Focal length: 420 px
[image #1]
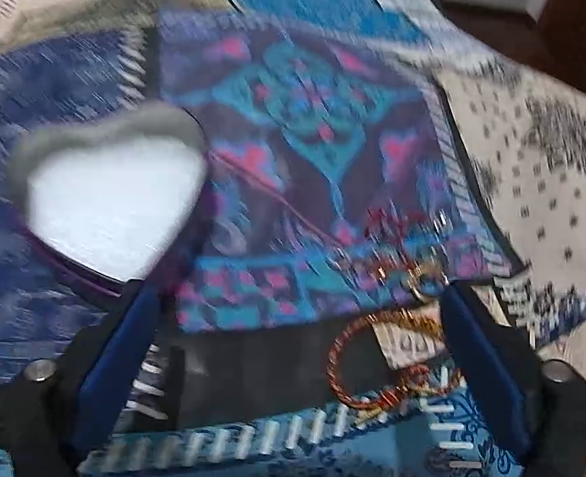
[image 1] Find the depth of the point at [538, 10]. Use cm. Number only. 168
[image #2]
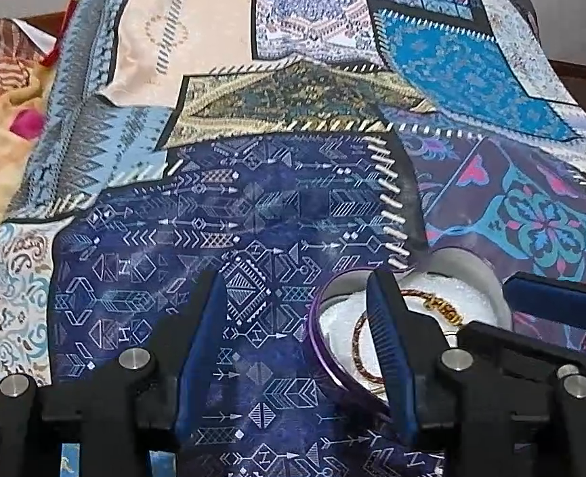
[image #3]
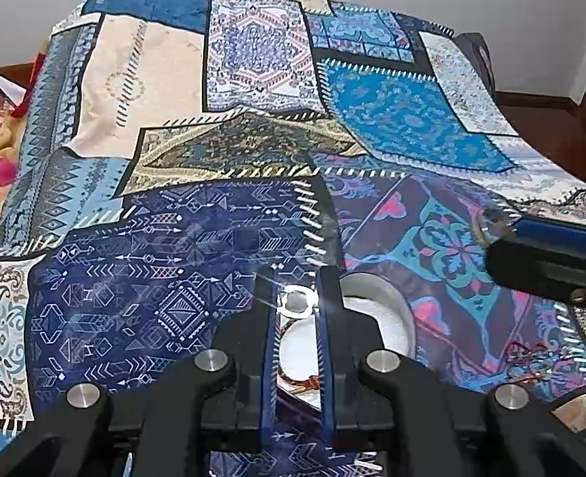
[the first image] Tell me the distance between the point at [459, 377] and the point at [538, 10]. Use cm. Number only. 230
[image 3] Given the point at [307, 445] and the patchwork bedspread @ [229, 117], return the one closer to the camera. point at [307, 445]
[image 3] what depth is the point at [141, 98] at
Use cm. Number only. 49
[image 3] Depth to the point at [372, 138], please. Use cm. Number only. 50
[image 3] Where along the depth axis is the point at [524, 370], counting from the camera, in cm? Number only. 26
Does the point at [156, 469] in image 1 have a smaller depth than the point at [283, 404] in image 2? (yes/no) yes
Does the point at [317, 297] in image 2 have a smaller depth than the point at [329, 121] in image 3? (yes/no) yes
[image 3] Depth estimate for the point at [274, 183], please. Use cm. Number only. 32
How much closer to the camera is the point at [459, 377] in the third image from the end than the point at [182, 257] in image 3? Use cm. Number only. 10
